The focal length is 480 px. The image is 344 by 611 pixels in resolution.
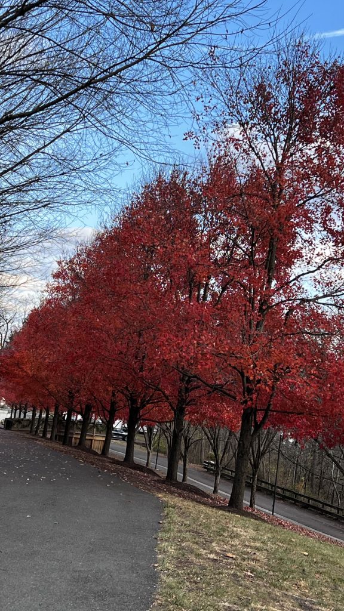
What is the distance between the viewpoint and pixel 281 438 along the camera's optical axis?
2103cm

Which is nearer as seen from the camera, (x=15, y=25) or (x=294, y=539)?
(x=15, y=25)

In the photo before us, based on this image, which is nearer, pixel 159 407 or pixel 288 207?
pixel 288 207

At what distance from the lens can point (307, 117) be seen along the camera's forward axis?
12.1 m

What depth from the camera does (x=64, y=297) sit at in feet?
73.0

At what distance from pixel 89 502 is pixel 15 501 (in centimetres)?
131

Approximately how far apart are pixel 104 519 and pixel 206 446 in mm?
47510

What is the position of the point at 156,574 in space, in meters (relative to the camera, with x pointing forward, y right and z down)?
(4.66, -0.15, 2.63)

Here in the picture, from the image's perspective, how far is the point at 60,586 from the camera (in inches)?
161

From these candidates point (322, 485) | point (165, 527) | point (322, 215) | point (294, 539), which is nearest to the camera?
point (165, 527)

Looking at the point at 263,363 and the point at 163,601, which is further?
the point at 263,363

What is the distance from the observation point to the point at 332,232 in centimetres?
1222

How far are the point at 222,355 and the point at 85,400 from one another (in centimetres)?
1377

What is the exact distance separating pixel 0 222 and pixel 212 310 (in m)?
6.69

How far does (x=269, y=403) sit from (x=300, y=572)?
6.46 m

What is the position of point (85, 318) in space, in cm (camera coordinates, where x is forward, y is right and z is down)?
(1563, -284, 44)

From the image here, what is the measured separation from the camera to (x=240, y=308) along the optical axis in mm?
12312

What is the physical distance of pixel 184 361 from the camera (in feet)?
35.6

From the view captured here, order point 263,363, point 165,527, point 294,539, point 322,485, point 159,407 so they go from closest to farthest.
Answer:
1. point 165,527
2. point 294,539
3. point 263,363
4. point 159,407
5. point 322,485

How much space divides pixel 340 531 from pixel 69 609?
22.8m

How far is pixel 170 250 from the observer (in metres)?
12.7

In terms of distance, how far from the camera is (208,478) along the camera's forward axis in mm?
34281

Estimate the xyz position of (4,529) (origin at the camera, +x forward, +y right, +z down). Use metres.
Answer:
(5.78, -2.03, 2.71)
